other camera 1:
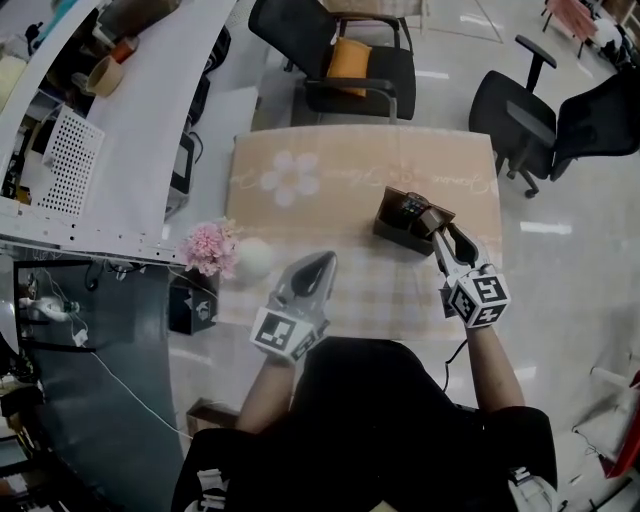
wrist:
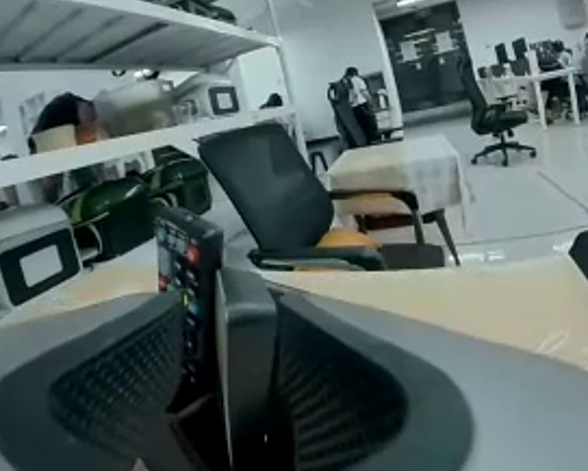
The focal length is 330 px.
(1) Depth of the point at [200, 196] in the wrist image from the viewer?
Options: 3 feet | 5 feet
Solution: 5 feet
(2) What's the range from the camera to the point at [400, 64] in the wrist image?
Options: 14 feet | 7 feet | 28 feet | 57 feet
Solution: 14 feet
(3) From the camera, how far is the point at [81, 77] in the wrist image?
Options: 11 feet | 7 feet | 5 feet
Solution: 11 feet
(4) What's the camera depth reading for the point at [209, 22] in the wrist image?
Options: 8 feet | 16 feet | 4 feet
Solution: 4 feet
